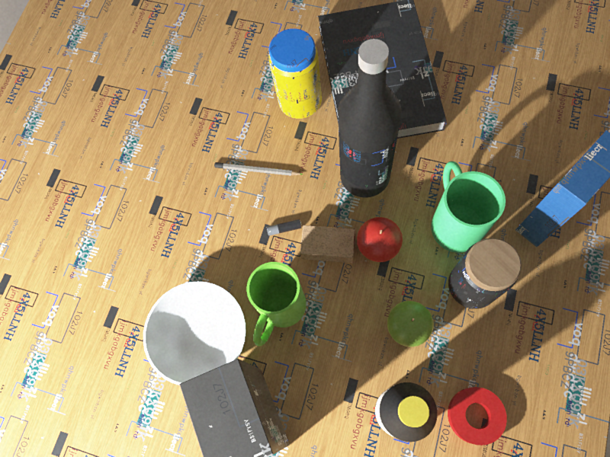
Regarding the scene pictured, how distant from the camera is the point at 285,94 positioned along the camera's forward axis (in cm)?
80.8

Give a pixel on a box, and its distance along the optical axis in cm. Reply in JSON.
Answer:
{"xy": [569, 193], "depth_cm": 62.3}

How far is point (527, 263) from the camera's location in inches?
30.36

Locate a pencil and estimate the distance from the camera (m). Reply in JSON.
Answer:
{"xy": [255, 169], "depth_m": 0.841}

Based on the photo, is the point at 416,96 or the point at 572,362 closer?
the point at 572,362

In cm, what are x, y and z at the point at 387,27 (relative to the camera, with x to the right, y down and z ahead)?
(13.3, -32.5, 88.1)

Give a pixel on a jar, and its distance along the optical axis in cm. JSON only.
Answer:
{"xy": [296, 72], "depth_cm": 75.6}

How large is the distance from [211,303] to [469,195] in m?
0.392

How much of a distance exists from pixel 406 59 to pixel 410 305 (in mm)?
395

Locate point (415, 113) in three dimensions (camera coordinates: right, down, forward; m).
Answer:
(0.168, -0.175, 0.828)

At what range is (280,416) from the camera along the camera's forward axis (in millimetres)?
732

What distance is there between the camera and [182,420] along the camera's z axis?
739mm

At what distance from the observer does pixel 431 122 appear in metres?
0.821

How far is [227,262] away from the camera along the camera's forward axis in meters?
0.806

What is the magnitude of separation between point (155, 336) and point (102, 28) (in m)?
0.561

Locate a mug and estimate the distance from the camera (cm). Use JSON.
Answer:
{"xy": [468, 206], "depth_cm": 79.8}

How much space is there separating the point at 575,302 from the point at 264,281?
16.78 inches

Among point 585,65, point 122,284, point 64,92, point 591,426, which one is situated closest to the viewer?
point 591,426

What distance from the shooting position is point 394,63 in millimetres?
859

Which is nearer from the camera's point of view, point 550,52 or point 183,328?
point 183,328

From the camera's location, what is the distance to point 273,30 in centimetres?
93.0
